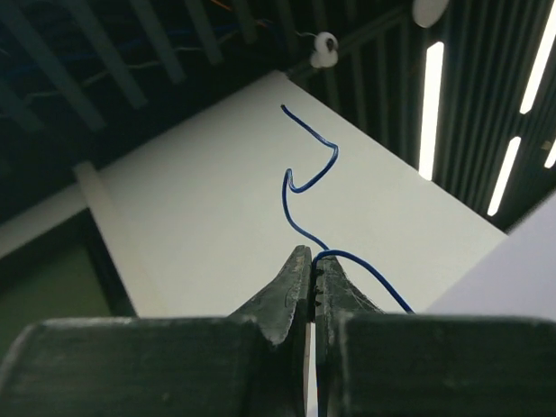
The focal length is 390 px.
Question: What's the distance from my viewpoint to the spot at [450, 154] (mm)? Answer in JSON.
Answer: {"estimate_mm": 2803}

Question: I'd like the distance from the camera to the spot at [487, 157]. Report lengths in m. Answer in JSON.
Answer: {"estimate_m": 3.172}

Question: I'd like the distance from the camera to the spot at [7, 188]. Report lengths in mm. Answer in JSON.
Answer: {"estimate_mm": 1337}

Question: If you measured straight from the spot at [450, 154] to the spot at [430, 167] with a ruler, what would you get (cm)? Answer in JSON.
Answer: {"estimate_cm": 19.7}

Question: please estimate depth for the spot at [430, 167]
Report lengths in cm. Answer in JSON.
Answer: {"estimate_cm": 278.1}

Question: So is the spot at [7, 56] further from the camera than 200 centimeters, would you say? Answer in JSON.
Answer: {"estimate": false}

